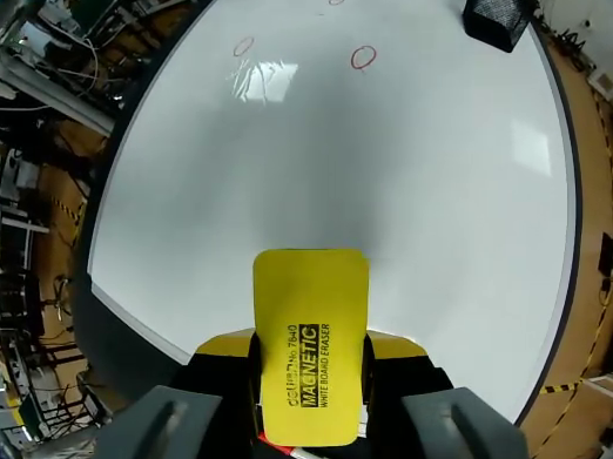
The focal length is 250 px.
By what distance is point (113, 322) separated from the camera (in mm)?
241

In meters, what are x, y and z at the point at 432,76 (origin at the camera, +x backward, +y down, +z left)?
(-0.196, -0.158, -0.130)

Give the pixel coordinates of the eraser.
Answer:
(309, 344)

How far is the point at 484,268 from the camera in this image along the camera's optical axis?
16.7 cm

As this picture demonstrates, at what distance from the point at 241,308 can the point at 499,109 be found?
0.325m

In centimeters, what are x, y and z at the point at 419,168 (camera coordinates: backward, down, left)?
(-18.9, -5.1, -9.5)

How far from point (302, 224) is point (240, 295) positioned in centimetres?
8.3

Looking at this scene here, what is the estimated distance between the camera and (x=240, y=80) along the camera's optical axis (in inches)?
9.49

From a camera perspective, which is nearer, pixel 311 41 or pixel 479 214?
pixel 479 214

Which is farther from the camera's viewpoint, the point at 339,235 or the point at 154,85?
the point at 154,85

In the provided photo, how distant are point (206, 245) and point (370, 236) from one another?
14.8 cm

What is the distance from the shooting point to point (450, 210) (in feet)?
0.589

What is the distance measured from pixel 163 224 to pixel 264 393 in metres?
0.211

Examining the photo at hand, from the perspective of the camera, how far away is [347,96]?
0.693 feet

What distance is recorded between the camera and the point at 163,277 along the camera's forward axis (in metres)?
0.227

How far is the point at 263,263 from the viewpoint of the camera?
0.329ft

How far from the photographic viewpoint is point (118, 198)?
0.261 m

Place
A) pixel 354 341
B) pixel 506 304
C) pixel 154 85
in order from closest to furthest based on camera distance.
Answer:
pixel 354 341 < pixel 506 304 < pixel 154 85
